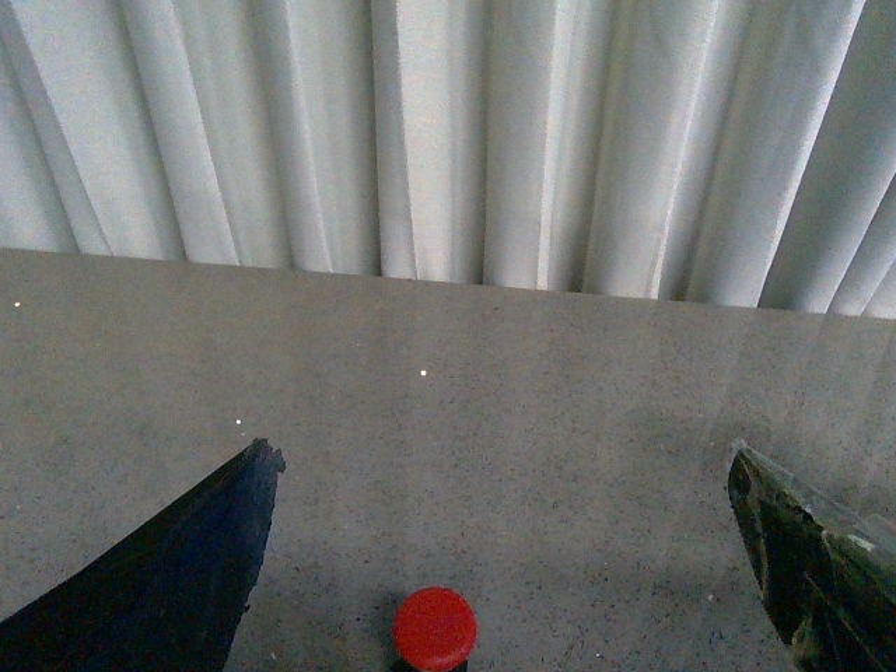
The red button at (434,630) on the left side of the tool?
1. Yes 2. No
1.
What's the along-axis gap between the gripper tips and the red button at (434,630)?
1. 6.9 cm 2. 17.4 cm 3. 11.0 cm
1.
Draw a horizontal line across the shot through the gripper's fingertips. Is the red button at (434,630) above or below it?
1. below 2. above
1.
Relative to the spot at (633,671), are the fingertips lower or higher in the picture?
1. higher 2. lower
1.
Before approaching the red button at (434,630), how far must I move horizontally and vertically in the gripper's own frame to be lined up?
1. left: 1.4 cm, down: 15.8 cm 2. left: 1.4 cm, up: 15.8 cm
1.
